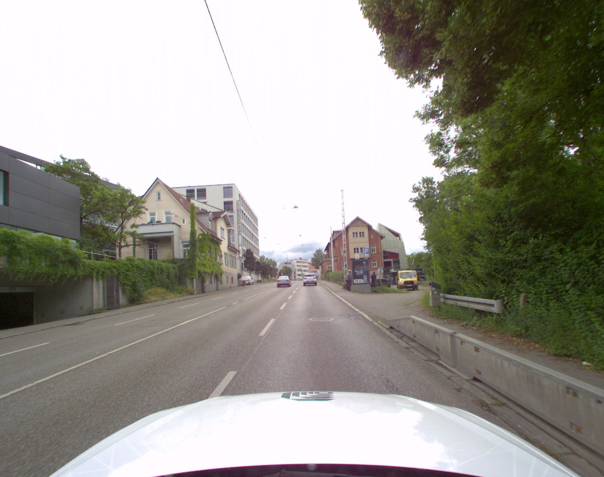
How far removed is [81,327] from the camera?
39.2 feet

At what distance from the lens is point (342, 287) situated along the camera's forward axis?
29.6 meters

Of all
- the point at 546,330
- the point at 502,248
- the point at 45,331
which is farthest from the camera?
the point at 45,331

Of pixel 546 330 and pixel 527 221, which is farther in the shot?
pixel 527 221

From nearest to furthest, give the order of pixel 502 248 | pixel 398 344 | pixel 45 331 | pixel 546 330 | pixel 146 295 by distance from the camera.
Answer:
pixel 546 330 < pixel 398 344 < pixel 502 248 < pixel 45 331 < pixel 146 295

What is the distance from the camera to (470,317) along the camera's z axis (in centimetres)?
847

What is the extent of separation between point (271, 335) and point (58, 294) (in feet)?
58.8

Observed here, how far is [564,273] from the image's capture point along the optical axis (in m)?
5.88

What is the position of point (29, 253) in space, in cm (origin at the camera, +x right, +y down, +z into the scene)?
(-1365, 78, 1589)

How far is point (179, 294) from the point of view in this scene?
2878 centimetres

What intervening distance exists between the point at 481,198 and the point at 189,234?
33.8 m

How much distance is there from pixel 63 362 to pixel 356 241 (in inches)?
2680

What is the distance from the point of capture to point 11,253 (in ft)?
46.3

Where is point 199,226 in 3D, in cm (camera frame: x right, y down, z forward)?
(-1202, -123, 3738)

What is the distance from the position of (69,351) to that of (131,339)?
127 centimetres

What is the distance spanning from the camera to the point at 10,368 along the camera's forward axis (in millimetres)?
5768

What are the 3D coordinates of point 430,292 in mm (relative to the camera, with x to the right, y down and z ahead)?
(4411, 1857, 10706)

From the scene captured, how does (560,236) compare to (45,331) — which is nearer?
(560,236)

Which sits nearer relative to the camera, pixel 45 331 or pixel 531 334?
pixel 531 334

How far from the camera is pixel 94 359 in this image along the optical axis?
5.91 metres

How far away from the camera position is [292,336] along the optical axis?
766 cm

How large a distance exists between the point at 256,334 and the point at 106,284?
17082 mm

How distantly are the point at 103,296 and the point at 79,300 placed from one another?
1399mm
